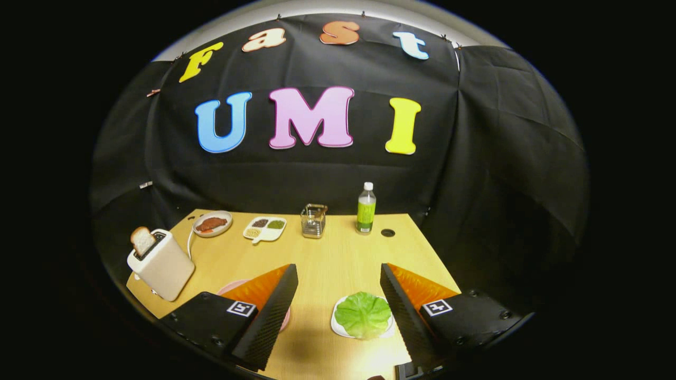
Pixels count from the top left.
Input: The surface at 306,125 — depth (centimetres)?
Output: 66.2 centimetres
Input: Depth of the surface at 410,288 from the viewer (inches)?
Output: 3.7 inches
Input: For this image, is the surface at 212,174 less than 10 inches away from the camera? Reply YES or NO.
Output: NO
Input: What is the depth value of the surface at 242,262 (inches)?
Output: 18.2 inches
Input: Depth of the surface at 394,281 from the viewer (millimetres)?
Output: 108 millimetres
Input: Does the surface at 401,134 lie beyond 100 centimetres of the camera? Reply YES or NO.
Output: NO
